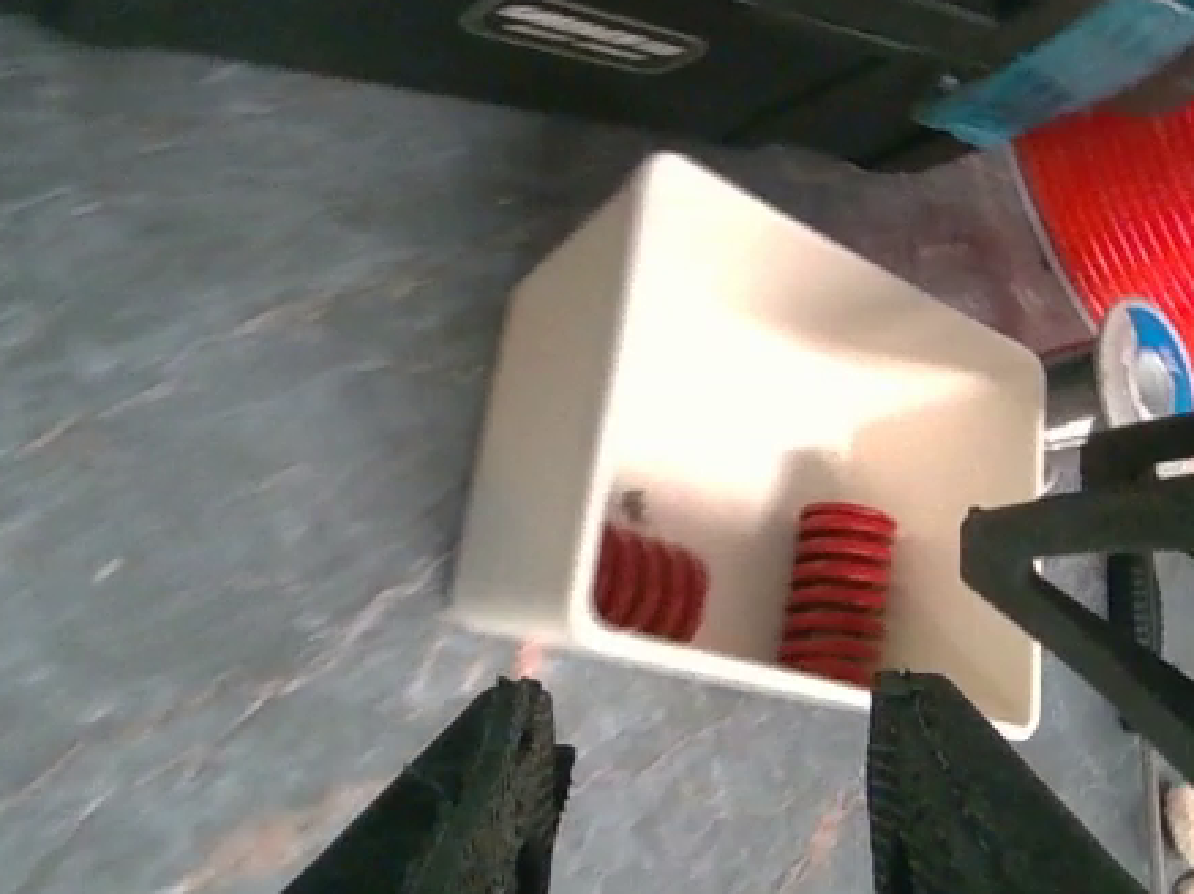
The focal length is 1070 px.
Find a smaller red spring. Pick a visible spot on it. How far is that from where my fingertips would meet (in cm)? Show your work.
Where the fingertips would meet: pixel (730, 780), depth ≈ 9.5 cm
Smaller red spring: pixel (835, 611), depth ≈ 30.5 cm
Ahead = object depth - fingertip depth = 30.5 - 9.5 = 21.0 cm
Right of the fingertips ≈ 3.1 cm
Down from the fingertips ≈ 2.5 cm
Distance = sqrt(ahead^2 + right^2 + down^2) = sqrt(21.0^2 + 3.1^2 + 2.5^2) = 21.4 cm
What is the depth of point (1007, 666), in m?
0.28
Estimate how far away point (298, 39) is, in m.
0.24
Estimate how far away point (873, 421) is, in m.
0.34
